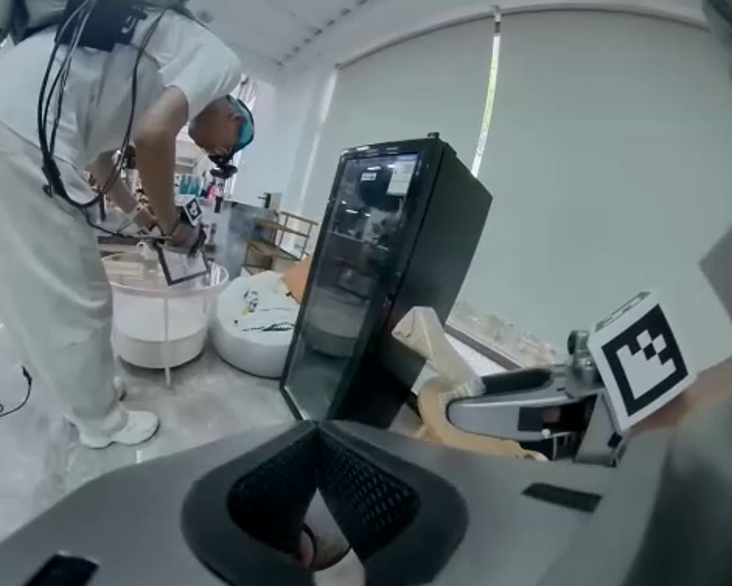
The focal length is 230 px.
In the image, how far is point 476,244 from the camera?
31.66 inches

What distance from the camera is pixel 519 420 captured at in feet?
0.51

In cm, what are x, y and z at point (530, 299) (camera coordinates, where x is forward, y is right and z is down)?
(104.0, 77.6, 2.0)

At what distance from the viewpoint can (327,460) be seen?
0.289ft

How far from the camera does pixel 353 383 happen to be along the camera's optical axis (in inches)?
25.46

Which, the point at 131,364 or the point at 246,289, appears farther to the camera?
the point at 246,289

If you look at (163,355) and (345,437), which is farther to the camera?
(163,355)

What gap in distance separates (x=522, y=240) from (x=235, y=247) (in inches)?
90.28

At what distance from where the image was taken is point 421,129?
1447 millimetres

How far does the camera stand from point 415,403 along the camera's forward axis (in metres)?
1.17

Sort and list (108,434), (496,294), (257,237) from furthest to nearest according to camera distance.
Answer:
(257,237)
(496,294)
(108,434)

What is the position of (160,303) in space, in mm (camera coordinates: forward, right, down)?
(906, -1027, 42)

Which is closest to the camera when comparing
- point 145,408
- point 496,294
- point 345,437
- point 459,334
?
point 345,437

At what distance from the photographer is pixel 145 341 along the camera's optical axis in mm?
643

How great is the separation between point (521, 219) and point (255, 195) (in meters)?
3.04

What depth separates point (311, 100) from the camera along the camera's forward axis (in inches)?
82.01

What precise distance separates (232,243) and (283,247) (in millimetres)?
526

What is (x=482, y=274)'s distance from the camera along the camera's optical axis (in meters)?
1.20

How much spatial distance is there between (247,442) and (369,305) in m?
0.56

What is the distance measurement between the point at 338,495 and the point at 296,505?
0.065 ft

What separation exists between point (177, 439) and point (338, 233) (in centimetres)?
88.4

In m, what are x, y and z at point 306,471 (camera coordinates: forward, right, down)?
(0.086, -0.023, 0.080)

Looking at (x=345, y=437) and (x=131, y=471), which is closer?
(x=131, y=471)
